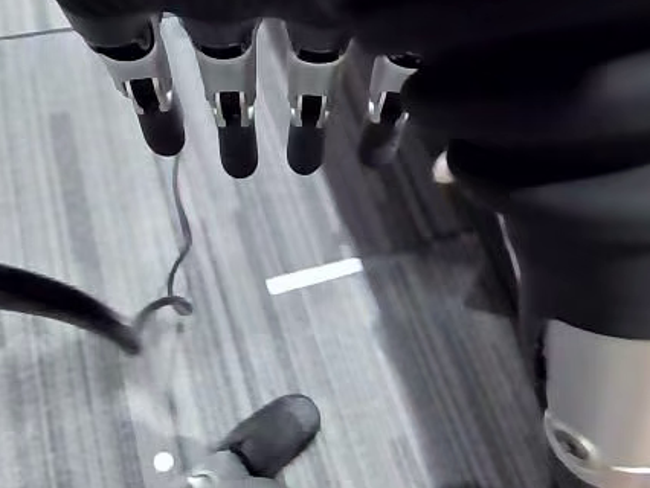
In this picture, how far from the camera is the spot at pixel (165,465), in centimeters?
Roughly 53.1 centimeters.
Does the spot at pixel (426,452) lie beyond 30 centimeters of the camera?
Yes.
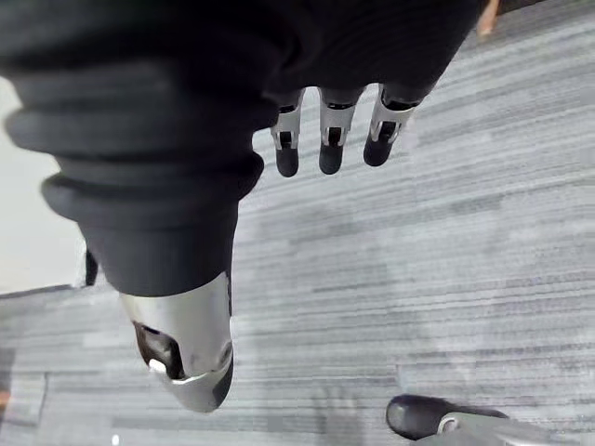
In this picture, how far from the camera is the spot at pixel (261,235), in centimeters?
Roughly 71.8 centimeters.
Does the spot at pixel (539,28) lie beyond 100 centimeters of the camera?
No.
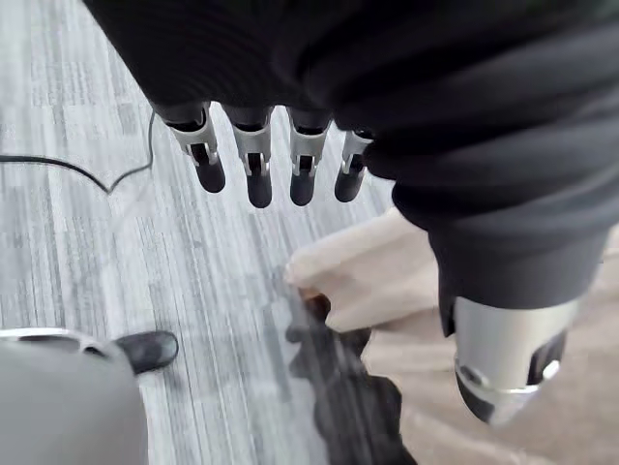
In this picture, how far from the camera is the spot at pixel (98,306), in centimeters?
Roughly 53.3 centimeters.
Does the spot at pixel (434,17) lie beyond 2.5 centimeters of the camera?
Yes.
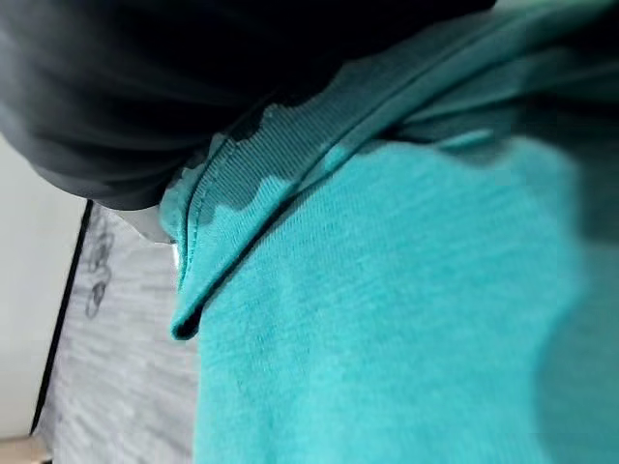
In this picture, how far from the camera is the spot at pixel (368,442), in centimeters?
Roughly 5.7 centimeters.
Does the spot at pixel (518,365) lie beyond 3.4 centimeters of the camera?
Yes.
